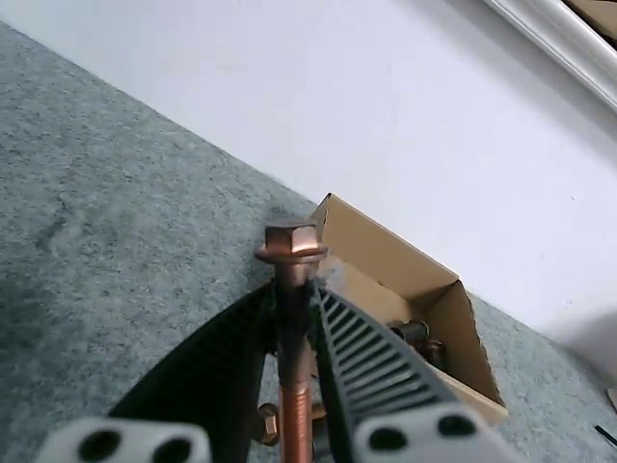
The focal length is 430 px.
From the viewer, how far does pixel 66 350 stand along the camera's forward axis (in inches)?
7.90

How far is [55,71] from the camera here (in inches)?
14.63

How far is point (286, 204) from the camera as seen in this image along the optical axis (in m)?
0.43

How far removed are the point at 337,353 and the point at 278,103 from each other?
0.35 meters

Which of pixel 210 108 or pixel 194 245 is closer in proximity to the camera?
pixel 194 245

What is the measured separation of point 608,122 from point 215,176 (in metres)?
0.37

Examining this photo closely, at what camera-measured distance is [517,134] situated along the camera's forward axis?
422mm

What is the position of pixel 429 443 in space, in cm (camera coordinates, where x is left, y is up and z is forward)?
(-2.0, -3.5, 7.3)

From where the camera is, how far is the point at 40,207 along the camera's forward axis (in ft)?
0.84

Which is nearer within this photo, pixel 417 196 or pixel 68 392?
pixel 68 392

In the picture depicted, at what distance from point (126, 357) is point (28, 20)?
33.5cm

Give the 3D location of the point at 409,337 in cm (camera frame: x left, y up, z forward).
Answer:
(-7.9, -8.4, 34.4)

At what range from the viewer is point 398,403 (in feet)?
0.27

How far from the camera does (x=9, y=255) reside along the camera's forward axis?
22.0 cm

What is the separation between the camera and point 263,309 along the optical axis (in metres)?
0.12

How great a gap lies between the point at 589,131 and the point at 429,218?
6.69 inches

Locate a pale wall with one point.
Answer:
(386, 116)

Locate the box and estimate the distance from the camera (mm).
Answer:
(381, 253), 391 mm

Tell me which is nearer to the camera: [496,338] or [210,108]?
[210,108]
